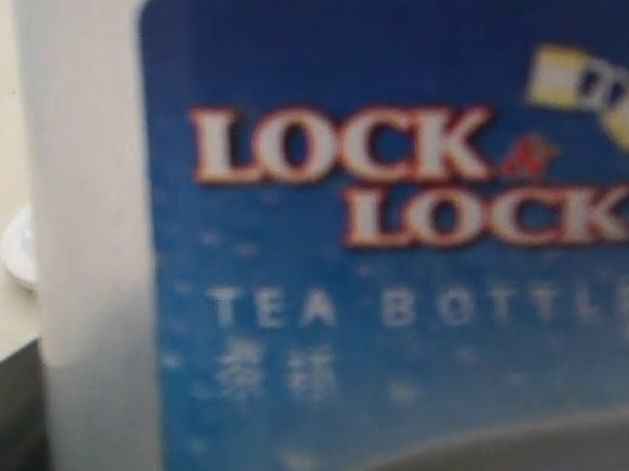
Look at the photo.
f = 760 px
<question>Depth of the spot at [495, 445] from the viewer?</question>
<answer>I'd estimate 63 millimetres.</answer>
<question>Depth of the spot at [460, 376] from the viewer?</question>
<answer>I'd estimate 62 millimetres.</answer>
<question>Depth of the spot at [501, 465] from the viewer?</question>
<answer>I'd estimate 63 millimetres.</answer>
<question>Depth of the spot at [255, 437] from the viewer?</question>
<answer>I'd estimate 63 millimetres.</answer>
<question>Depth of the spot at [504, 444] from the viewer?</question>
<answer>I'd estimate 63 millimetres.</answer>
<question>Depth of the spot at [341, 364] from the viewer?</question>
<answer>I'd estimate 62 millimetres.</answer>
